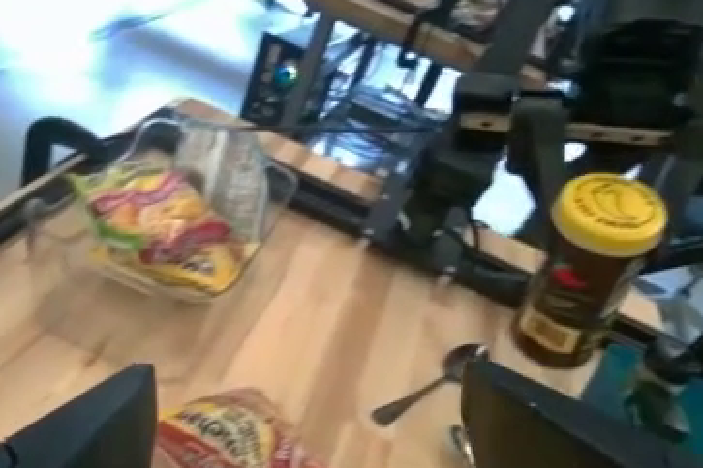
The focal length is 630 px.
L/R of the jar w.r.t. gripper ... right
the jar ahead of fingertips along the gripper's pointing direction ... 0.20 m
